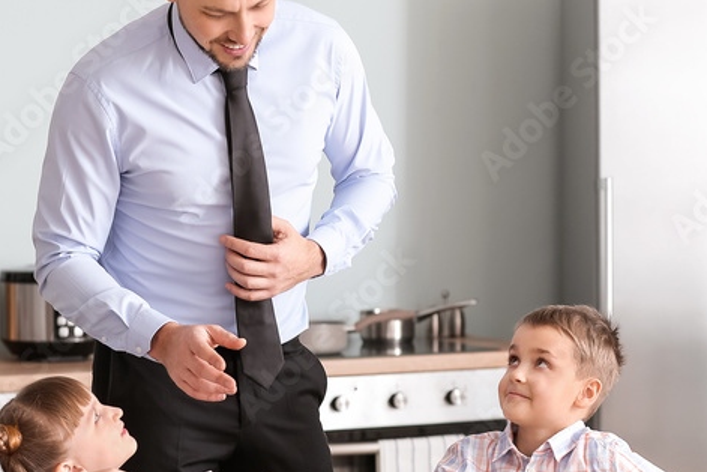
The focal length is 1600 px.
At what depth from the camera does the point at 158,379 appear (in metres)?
2.18

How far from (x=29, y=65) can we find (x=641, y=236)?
1.56 metres

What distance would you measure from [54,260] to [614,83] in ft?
6.81

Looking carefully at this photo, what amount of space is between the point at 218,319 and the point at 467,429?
1663 mm

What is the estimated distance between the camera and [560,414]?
216 centimetres

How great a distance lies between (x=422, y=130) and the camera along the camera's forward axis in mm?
4264

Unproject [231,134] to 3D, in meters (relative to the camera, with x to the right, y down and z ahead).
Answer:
(-0.17, -0.14, 2.19)

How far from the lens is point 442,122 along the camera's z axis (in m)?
4.28

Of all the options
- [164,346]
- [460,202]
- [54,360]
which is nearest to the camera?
[164,346]

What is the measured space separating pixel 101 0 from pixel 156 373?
1966mm

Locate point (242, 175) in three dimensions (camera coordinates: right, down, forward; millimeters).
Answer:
(-152, -83, 2186)

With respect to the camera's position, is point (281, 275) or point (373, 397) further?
point (373, 397)

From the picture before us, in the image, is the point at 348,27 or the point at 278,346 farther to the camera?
the point at 348,27

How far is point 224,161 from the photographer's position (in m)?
2.21

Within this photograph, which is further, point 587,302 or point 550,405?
point 587,302

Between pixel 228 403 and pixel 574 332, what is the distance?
479mm

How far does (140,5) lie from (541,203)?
1220 millimetres

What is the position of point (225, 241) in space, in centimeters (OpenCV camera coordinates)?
(-17, 1, 209)

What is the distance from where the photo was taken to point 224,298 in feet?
7.32

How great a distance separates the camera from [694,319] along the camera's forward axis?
3968 millimetres

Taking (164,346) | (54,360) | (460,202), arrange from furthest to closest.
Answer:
(460,202), (54,360), (164,346)

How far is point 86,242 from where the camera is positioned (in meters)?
2.18

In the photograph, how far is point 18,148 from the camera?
390 centimetres
